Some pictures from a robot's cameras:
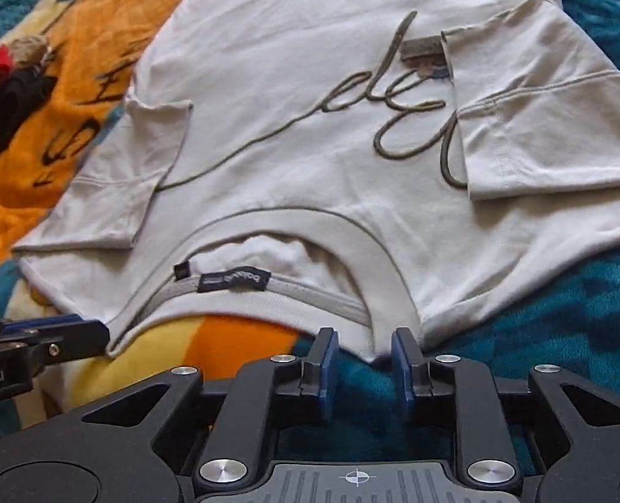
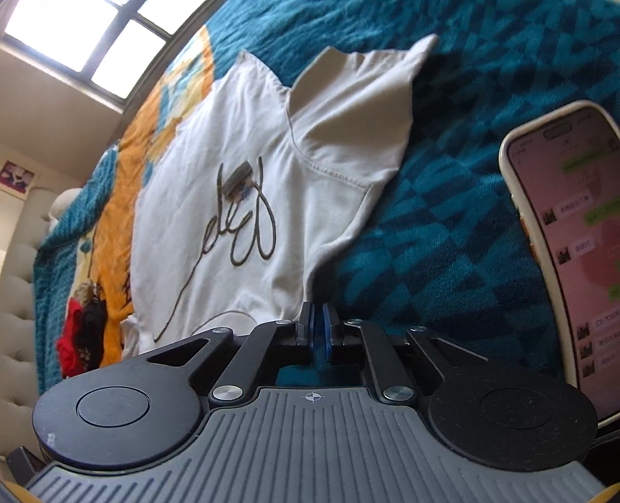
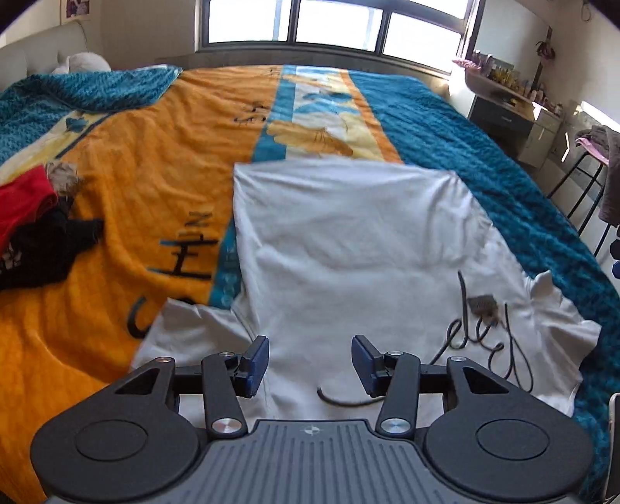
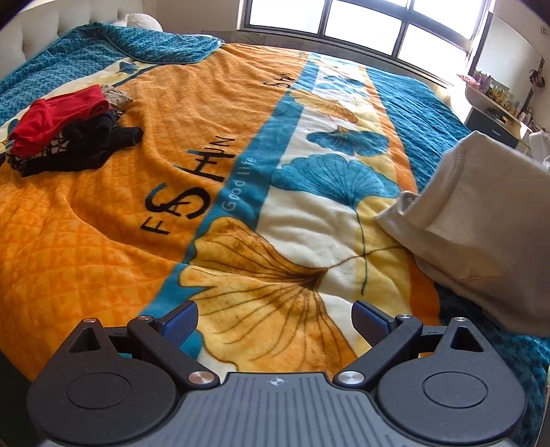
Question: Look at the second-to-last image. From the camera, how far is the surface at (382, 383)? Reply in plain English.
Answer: Relative to the camera, the surface at (382, 383) sits at a depth of 9.3 cm.

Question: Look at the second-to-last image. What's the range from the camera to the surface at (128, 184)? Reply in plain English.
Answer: The distance between the lens and the surface at (128, 184) is 43.4 cm.

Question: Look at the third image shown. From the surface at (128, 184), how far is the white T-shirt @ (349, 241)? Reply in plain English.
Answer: The distance of the surface at (128, 184) from the white T-shirt @ (349, 241) is about 40.9 cm.

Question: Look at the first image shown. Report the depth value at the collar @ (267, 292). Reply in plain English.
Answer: Seen from the camera, the collar @ (267, 292) lies at a depth of 19.8 cm.

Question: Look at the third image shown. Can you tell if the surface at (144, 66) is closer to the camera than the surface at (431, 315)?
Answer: No

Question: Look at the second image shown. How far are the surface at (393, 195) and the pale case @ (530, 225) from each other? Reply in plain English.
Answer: Measured in 3D, the distance from the surface at (393, 195) to the pale case @ (530, 225) is 9.0 cm.

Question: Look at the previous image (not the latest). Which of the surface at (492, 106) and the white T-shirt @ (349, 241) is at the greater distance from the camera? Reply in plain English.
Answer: Measured from the camera, the farther of the surface at (492, 106) and the white T-shirt @ (349, 241) is the surface at (492, 106).

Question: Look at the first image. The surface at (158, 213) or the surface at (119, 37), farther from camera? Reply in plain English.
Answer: Looking at the surface at (158, 213) and the surface at (119, 37), the one further back is the surface at (119, 37).

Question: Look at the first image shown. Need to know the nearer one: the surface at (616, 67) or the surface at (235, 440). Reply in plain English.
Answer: From the camera's viewpoint, the closer of the surface at (616, 67) and the surface at (235, 440) is the surface at (235, 440).

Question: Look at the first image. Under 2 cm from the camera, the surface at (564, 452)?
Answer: No

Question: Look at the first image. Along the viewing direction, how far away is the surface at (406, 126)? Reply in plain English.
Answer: In camera coordinates, the surface at (406, 126) has a depth of 24.8 cm.

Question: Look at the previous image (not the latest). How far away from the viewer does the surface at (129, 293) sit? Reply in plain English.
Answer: The surface at (129, 293) is at a depth of 28.2 cm.

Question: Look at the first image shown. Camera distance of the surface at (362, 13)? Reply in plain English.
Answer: The surface at (362, 13) lies at roughly 33.2 cm from the camera.

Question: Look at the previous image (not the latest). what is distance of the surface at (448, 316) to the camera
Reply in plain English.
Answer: The camera sees the surface at (448, 316) at a depth of 30.7 cm.

